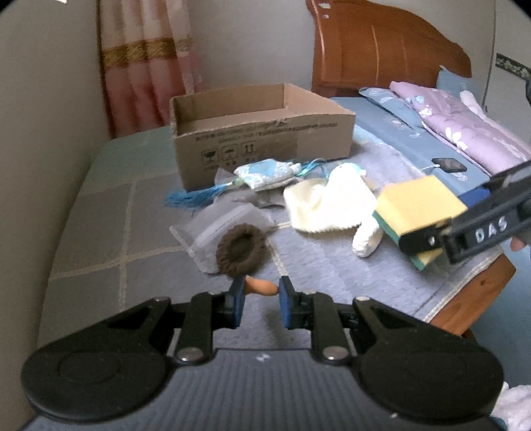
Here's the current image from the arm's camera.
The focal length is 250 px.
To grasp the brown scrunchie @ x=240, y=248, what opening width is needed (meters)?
0.041 m
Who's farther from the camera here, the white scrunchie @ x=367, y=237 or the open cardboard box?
The open cardboard box
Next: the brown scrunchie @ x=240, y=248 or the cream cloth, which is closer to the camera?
The brown scrunchie
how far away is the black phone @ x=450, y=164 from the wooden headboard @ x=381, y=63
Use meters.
0.818 m
